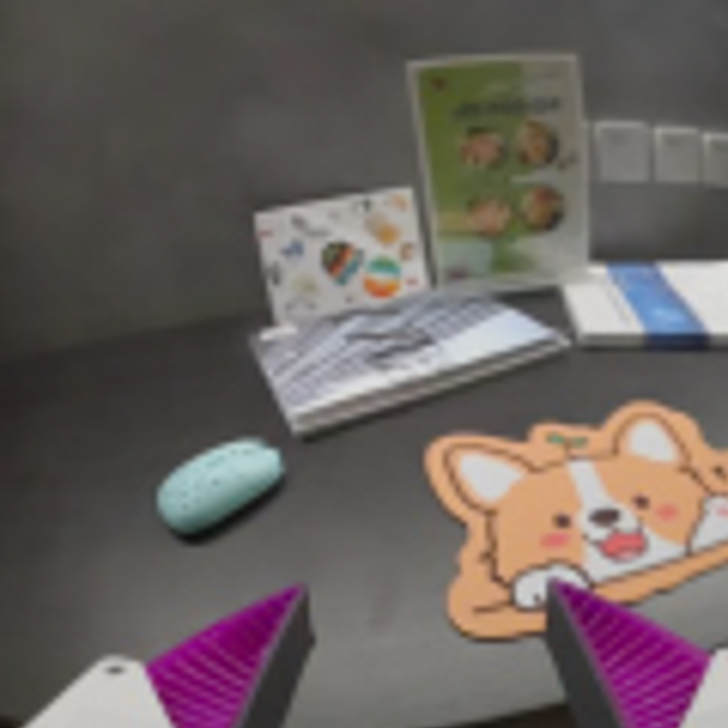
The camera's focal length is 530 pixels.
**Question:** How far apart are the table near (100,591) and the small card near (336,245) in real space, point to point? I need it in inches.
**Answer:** About 20 inches.

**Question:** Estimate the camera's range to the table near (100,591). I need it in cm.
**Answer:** Approximately 33 centimetres.

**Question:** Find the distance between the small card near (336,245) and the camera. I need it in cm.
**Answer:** I'd say 68 centimetres.

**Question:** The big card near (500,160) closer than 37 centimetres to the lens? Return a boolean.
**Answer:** false

